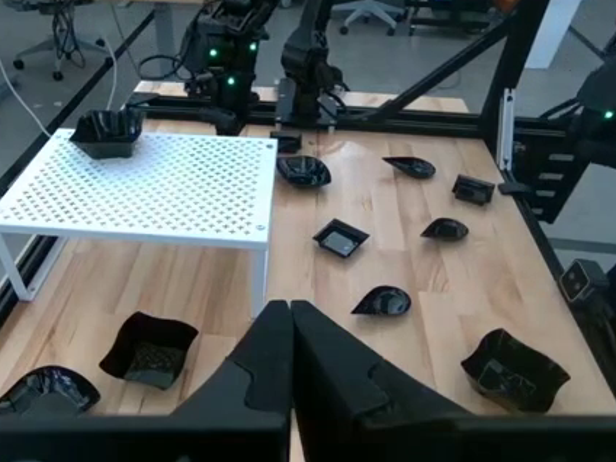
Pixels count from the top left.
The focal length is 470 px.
Can the hand, opened 0.057 m, get around the glossy black dish at (147, 356)? Return a boolean.

False

How distant is the small black plate at (340, 238) from the glossy black polygonal mini plate at (515, 375) in m? Reply in plain English.

I'd say 0.289 m.

please estimate depth for the glossy black polygonal mini plate at (515, 375)
Measure in m. Reply in plain English.

Maybe 0.506 m.

